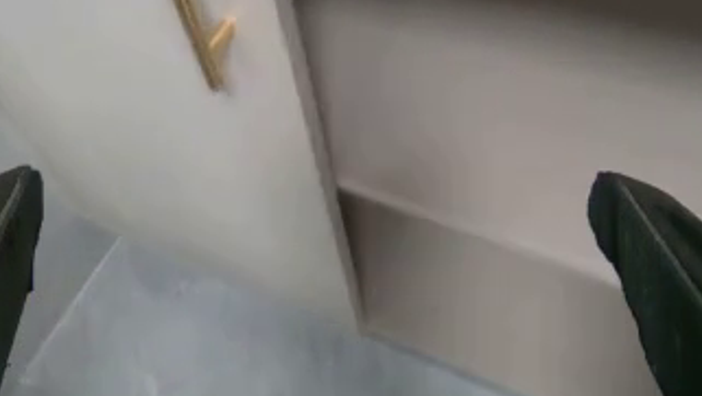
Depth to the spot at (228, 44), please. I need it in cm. 44.7 centimetres
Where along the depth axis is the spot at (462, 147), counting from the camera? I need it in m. 0.596 metres
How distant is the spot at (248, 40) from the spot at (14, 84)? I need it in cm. 35.3 centimetres
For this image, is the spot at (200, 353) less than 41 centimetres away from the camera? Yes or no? No
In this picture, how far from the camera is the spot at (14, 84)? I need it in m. 0.668 metres
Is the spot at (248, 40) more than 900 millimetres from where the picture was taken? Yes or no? No
